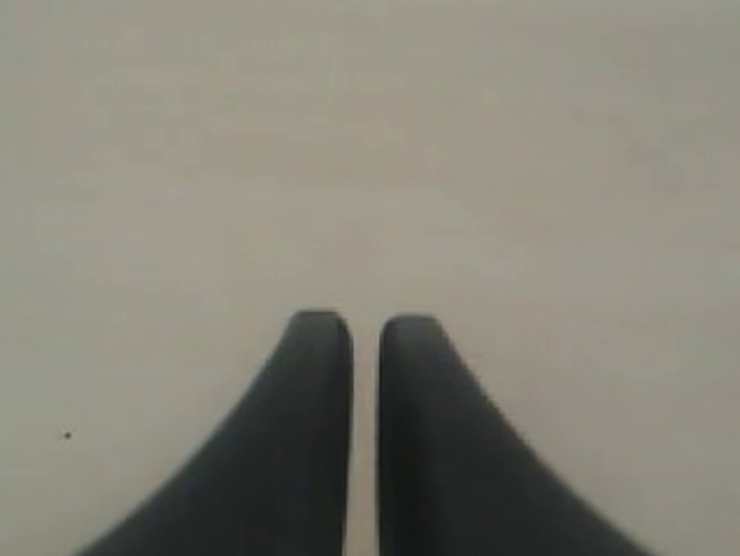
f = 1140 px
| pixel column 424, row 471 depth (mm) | 86 |
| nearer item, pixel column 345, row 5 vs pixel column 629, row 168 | pixel column 629, row 168 |
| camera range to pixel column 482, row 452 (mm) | 89 |
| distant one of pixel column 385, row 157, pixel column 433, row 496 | pixel column 385, row 157 |
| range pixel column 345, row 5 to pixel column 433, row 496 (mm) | 411 |
